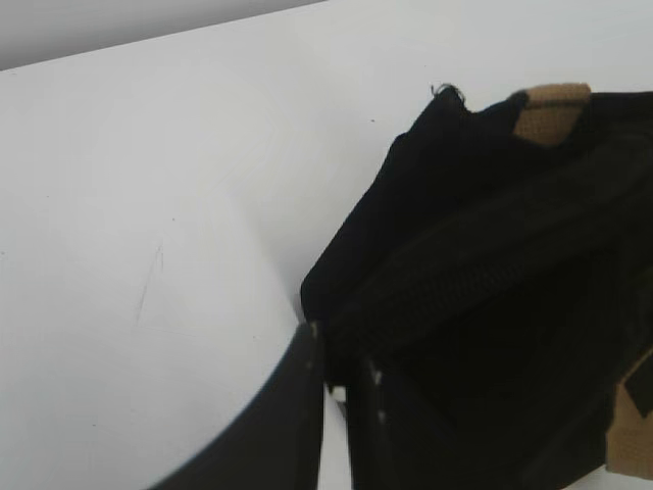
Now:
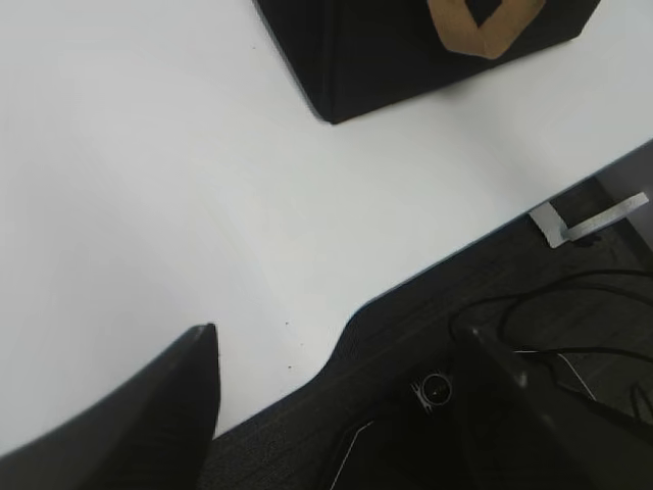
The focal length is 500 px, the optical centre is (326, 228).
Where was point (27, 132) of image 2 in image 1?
out of view
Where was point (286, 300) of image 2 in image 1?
out of view
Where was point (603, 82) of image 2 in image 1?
out of view
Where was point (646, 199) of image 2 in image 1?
out of view
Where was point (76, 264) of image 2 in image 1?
out of view
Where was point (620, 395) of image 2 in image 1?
out of view
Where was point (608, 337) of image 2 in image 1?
out of view
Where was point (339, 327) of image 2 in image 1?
out of view
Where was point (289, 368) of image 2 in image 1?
out of view
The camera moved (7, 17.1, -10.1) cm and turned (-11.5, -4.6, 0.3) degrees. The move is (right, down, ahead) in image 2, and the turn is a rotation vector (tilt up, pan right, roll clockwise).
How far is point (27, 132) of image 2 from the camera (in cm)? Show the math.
Match in image 1: out of view, so can't triangulate
Depth ≈ 30.7 cm
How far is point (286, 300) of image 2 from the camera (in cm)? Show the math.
Match in image 1: out of view, so can't triangulate
Depth ≈ 28.8 cm
